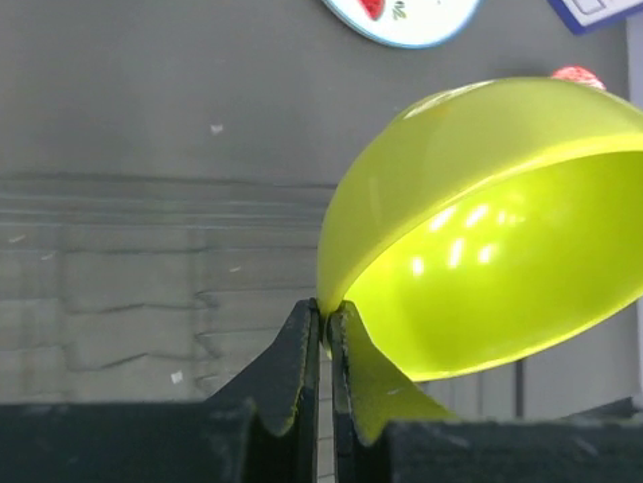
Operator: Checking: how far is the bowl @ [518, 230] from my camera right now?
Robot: 18.9 centimeters
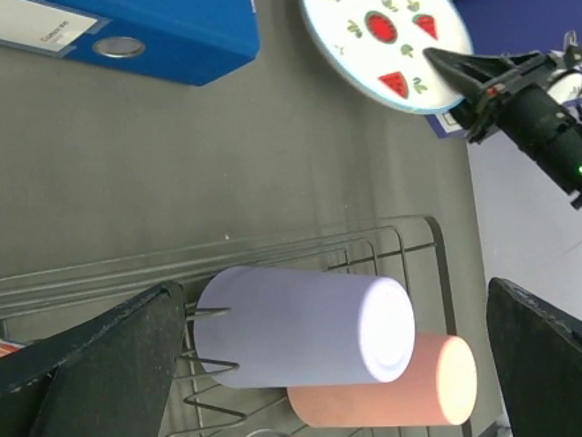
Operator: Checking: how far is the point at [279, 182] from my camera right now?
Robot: 47.3 centimeters
